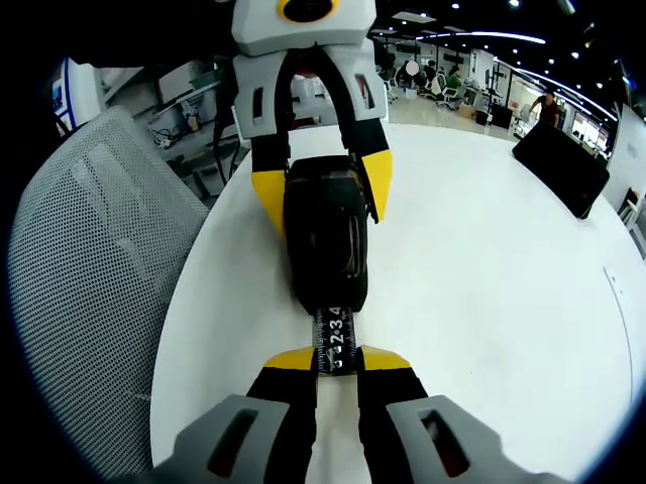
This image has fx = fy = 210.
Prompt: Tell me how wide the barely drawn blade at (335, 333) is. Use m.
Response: Approx. 0.023 metres

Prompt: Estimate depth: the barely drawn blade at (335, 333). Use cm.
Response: Approx. 12.1 centimetres

